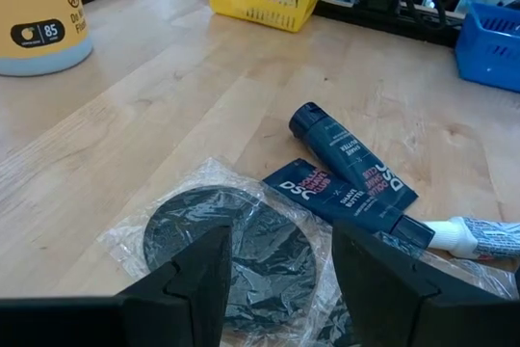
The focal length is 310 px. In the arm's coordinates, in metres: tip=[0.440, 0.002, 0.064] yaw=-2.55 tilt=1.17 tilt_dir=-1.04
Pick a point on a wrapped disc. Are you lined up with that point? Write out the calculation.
Wrapped disc: at (271, 255)
Where the gripper would land if lowered vertically: (258, 299)
Error right in the image ≈ 0.006 m
Error up in the image ≈ 0.022 m
Image right, in the arm's axes = (cos(yaw), sin(yaw)) = (cos(-2.55), sin(-2.55)) = (-0.830, -0.558)
Image up, in the arm's axes = (-sin(yaw), cos(yaw)) = (0.558, -0.830)
Move = error right × image right + error up × image up = 0.006 × (-0.830, -0.558) + 0.022 × (0.558, -0.830) = (0.007, -0.022) m
New position = tip + move = (0.440, 0.002) + (0.007, -0.022) = (0.447, -0.020) m
Length of the move = √(0.007² + (-0.022)²) = 0.023 m
Lined up (within 0.02 m)? 0.023 ≥ 0.02, so no
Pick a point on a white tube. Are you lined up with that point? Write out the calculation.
White tube: at (489, 236)
Where the gripper would land if lowered vertically: (258, 299)
Error right in the image ≈ 0.135 m
Error up in the image ≈ 0.041 m
Image right, in the arm's axes = (cos(yaw), sin(yaw)) = (cos(-2.55), sin(-2.55)) = (-0.830, -0.558)
Image up, in the arm's axes = (-sin(yaw), cos(yaw)) = (0.558, -0.830)
Move = error right × image right + error up × image up = 0.135 × (-0.830, -0.558) + 0.041 × (0.558, -0.830) = (-0.089, -0.109) m
New position = tip + move = (0.440, 0.002) + (-0.089, -0.109) = (0.351, -0.107) m
Length of the move = √((-0.089)² + (-0.109)²) = 0.141 m
Lined up (within 0.02 m)? 0.141 ≥ 0.02, so no
